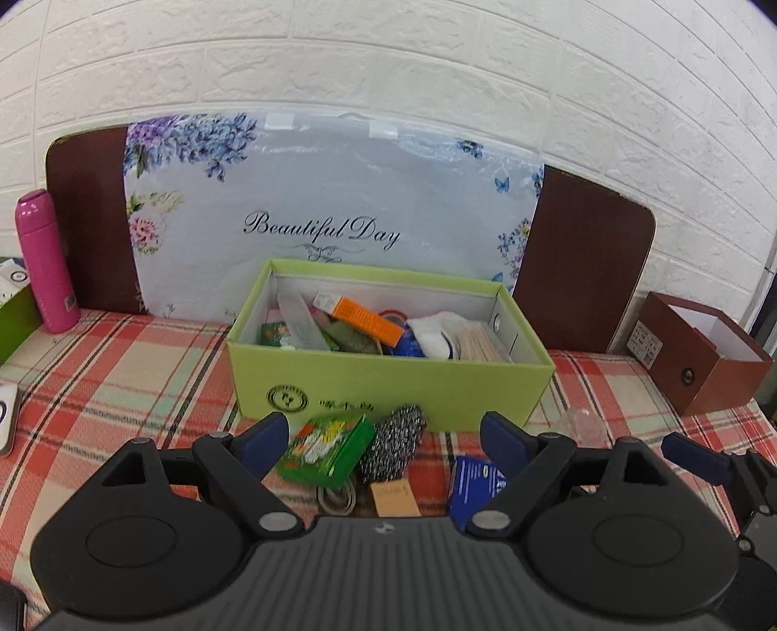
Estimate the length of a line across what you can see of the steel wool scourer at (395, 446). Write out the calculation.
Physical size ≈ 3.6 cm
Opposite edges: (373, 437), (414, 455)
Apparent size = √((414 − 373)² + (455 − 437)²) = 45 px
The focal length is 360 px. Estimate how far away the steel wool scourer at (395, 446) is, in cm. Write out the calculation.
Depth = focal length × physical size / apparent size = 360 × 3.6 / 45 = 28.8 cm
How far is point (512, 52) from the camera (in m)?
0.29
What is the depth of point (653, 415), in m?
0.37
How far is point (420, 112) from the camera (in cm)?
33.3
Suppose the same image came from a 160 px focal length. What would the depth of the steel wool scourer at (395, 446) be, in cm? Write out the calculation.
Depth = focal length × physical size / apparent size = 160 × 3.6 / 45 = 12.8 cm
